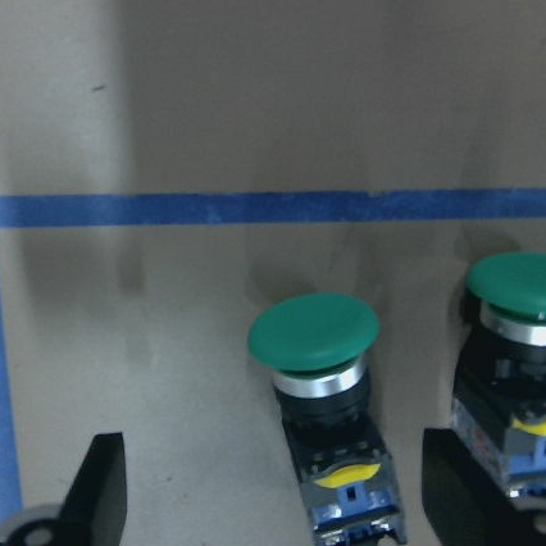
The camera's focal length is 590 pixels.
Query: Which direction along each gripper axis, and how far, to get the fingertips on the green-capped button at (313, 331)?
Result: 0.013 meters right / 0.030 meters up / 0.016 meters forward.
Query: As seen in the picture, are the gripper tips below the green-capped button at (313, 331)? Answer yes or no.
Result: Yes.
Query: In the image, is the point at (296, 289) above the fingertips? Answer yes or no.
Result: Yes.
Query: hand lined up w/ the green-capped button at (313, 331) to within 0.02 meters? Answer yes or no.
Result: No.
